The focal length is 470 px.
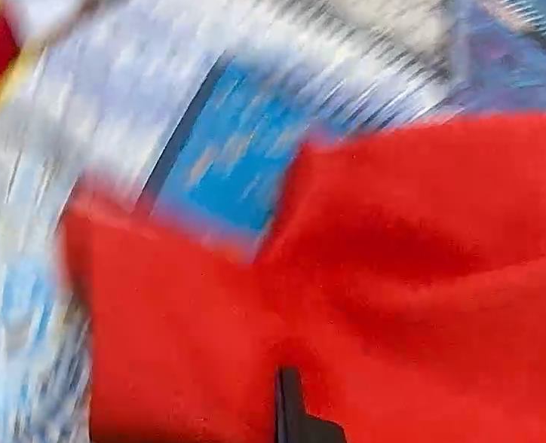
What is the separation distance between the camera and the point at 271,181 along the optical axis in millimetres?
238

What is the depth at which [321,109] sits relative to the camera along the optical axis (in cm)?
27.9

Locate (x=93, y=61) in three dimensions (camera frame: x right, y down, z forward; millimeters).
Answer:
(-92, -86, 220)

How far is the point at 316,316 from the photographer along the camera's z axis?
0.181 metres

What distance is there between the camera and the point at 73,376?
13.1 cm

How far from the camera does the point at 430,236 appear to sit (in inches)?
8.26

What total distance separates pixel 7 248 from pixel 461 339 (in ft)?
0.617

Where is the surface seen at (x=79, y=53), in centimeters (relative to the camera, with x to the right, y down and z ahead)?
(-10.0, -9.0, 21.7)

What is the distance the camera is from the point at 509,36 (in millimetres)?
457

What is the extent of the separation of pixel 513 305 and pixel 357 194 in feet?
0.309

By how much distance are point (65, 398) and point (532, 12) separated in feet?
2.091

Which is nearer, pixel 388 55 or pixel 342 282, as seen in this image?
pixel 342 282

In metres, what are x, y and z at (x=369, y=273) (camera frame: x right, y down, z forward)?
(0.042, 0.022, 0.199)

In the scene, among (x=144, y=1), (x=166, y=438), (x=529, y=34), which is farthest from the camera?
(x=529, y=34)

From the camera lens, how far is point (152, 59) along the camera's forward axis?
0.249 metres

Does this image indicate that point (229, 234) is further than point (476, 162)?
No

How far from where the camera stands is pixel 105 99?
211 millimetres

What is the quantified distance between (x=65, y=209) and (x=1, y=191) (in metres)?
0.026

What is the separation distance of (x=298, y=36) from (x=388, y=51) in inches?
3.04

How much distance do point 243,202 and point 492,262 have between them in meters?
0.130

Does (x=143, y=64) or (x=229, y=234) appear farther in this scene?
(x=143, y=64)

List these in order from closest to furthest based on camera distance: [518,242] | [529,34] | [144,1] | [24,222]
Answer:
[24,222]
[518,242]
[144,1]
[529,34]

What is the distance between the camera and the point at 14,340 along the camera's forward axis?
126mm
